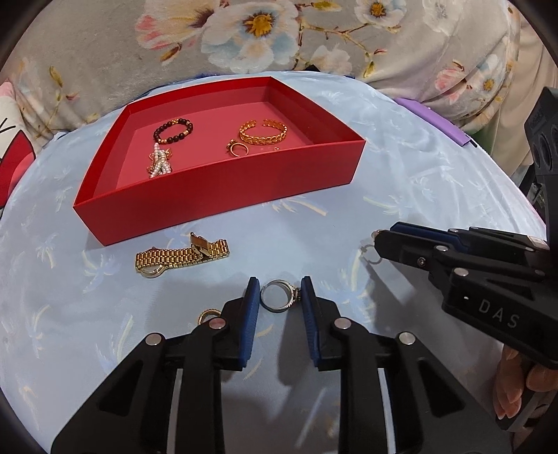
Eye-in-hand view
Between pixel (413, 319) and pixel (318, 118), the greater distance from the camera belongs to pixel (318, 118).
The camera's distance to pixel (190, 101) comes out to 27.7 centimeters.
The nearer to the camera, of pixel (432, 137) and pixel (393, 241), is pixel (393, 241).
The distance between the lens and pixel (224, 215) is 16.6 centimeters.
Judging by eye, pixel (259, 200) is 17.4 centimeters from the camera.
The segment joining pixel (393, 241) and pixel (190, 101) has a length of 33.5 centimeters.
